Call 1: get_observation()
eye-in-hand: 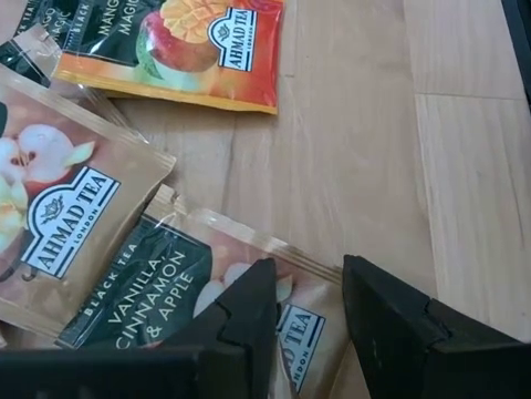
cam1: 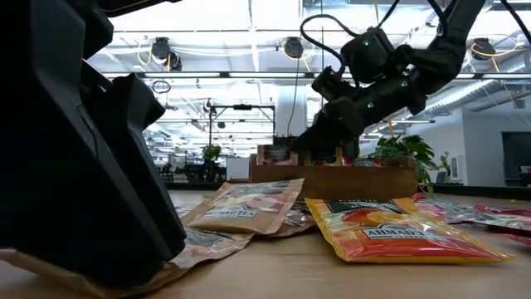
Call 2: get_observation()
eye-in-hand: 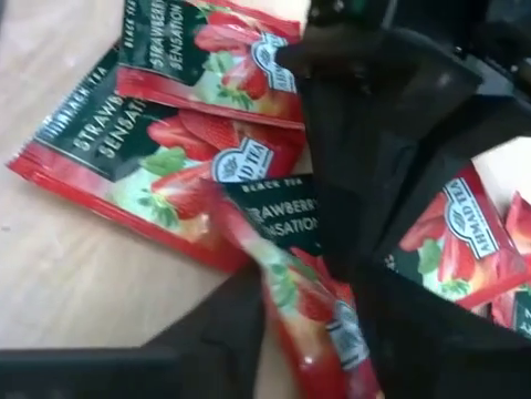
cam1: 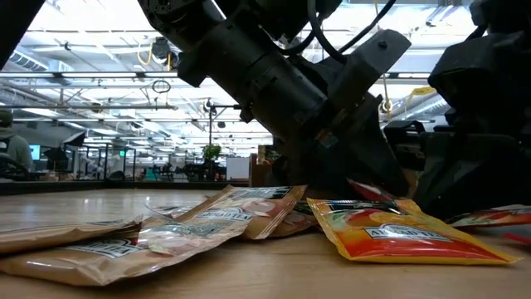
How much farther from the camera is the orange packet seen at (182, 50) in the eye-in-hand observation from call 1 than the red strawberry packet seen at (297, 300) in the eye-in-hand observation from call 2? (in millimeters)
28
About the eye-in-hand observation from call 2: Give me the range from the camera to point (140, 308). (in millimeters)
101
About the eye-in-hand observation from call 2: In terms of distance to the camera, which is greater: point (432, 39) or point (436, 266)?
point (436, 266)
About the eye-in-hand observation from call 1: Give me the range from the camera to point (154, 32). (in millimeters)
135
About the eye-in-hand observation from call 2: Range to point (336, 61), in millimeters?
96
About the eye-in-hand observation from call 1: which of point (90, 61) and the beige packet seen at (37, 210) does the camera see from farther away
point (90, 61)
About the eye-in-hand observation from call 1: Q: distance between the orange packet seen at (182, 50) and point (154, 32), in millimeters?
13
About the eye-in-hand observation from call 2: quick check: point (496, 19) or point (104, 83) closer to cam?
point (496, 19)
